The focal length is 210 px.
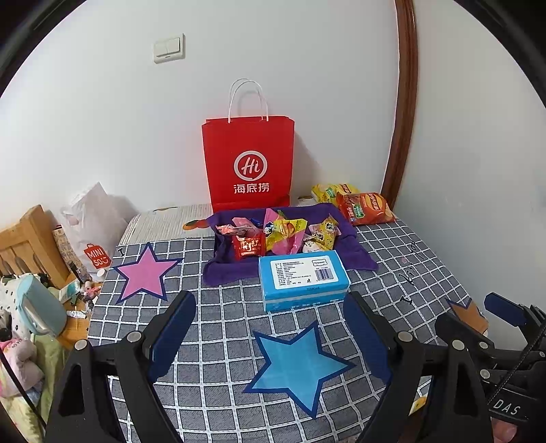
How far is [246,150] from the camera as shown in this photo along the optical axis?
48.3 cm

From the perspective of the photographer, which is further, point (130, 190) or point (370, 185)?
point (370, 185)

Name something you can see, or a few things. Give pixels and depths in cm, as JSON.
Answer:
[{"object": "pink star", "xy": [145, 272], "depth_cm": 41.9}, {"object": "orange chip bag", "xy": [367, 208], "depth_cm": 57.4}, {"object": "blue star", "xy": [300, 365], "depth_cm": 28.1}, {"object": "white Miniso bag", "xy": [95, 232], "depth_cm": 46.6}, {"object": "purple cloth", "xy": [358, 256], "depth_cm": 43.8}, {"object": "blue box", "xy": [303, 279], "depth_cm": 35.5}]

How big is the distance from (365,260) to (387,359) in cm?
41.6

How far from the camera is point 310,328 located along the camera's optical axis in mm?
338

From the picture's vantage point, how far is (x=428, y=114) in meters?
0.486

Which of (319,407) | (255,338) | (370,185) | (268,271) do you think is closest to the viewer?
(319,407)

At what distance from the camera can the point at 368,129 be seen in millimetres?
628

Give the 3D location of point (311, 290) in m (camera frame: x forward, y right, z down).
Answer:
(0.345, 0.071, 0.092)

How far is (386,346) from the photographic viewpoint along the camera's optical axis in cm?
6.5

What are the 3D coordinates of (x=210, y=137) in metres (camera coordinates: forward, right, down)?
(0.444, -0.139, -0.236)

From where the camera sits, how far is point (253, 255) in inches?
18.19

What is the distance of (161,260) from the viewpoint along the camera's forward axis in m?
0.452

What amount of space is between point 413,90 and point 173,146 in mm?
859

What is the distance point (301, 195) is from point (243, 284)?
0.439 m

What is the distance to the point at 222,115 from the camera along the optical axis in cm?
51.6

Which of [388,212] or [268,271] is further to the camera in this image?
[388,212]

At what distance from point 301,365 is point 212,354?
14.2 centimetres
